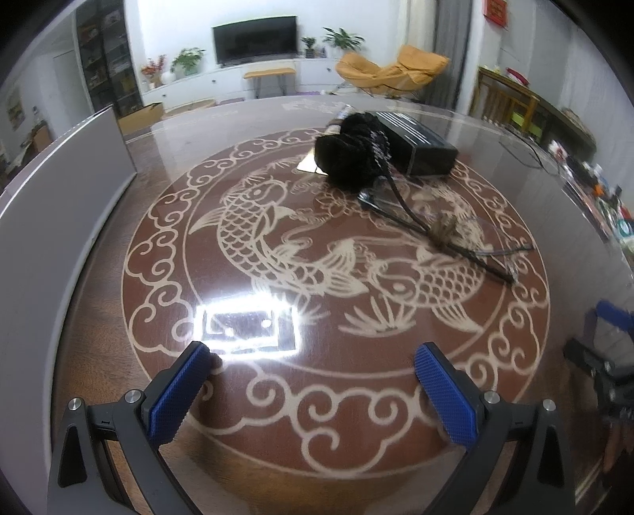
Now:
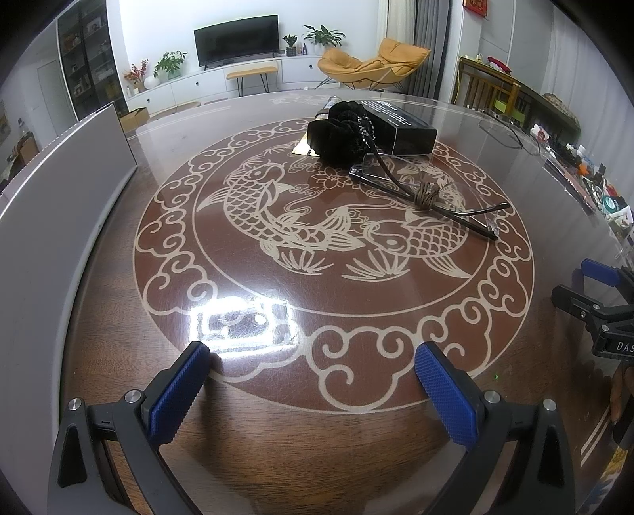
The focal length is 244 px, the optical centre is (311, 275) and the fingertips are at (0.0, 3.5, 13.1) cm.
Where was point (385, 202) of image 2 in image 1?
[396, 235]
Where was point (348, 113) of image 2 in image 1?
[361, 127]
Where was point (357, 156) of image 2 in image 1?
[368, 179]
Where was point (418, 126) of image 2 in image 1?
[437, 144]
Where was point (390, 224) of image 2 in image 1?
[399, 264]
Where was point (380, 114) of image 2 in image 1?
[397, 129]
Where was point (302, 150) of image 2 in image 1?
[309, 167]
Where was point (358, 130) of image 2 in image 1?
[371, 149]
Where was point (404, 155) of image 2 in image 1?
[420, 176]
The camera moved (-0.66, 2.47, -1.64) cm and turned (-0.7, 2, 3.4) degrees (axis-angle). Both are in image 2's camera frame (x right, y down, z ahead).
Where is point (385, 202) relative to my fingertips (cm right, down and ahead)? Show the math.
In image 1: (396, 235)
Lens distortion: too large to triangulate
Depth by eye ≈ 18.0 cm
Right of the camera ≈ 5.8 cm
Down from the camera ≈ -5.8 cm
From the fingertips = (right, down, depth) − fingertips = (5.8, -5.8, 18.0) − (0.0, 3.5, 13.1) = (5.8, -9.3, 4.9) cm
Between the fingers? no
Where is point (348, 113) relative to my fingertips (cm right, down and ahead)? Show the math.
In image 1: (361, 127)
Lens distortion: too large to triangulate
Depth by eye ≈ 19.7 cm
Right of the camera ≈ 3.5 cm
Down from the camera ≈ -15.8 cm
From the fingertips = (right, down, depth) − fingertips = (3.5, -15.8, 19.7) − (0.0, 3.5, 13.1) = (3.5, -19.3, 6.6) cm
Between the fingers? no
